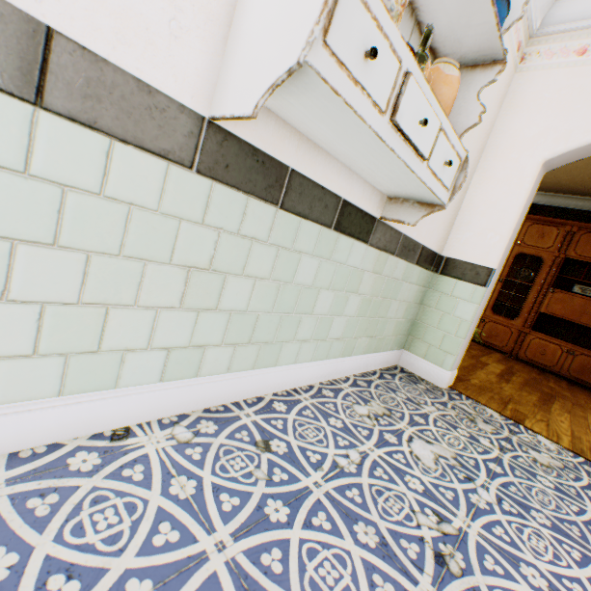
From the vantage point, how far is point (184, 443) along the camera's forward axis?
45.7 inches

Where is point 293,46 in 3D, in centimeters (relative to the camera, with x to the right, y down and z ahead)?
(-1, -61, 75)

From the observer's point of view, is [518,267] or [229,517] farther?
[518,267]

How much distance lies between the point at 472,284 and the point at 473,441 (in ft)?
4.30

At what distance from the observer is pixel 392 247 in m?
2.16

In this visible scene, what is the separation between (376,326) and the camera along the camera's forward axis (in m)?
2.42

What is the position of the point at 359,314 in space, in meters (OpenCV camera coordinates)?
(0.44, 0.13, 2.15)

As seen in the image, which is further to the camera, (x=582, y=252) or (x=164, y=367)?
(x=582, y=252)

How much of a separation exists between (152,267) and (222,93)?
1.93 ft

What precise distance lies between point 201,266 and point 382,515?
1.13 meters

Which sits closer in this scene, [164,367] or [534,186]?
[164,367]

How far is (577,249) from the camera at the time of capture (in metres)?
5.32

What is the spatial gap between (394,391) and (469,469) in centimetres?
75

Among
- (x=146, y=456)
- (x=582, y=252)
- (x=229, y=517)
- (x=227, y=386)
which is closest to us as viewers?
(x=229, y=517)

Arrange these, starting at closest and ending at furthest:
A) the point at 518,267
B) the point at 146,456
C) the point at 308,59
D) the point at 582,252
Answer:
the point at 308,59
the point at 146,456
the point at 582,252
the point at 518,267

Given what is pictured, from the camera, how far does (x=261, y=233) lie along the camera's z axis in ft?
4.24

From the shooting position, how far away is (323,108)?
970 millimetres

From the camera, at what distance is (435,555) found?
104 centimetres

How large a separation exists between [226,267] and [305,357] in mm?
864

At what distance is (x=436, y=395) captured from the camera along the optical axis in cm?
255

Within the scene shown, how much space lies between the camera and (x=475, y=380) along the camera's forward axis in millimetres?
3438

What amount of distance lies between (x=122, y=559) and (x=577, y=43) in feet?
13.0

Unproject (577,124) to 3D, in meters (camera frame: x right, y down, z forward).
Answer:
(2.10, -1.28, 2.33)
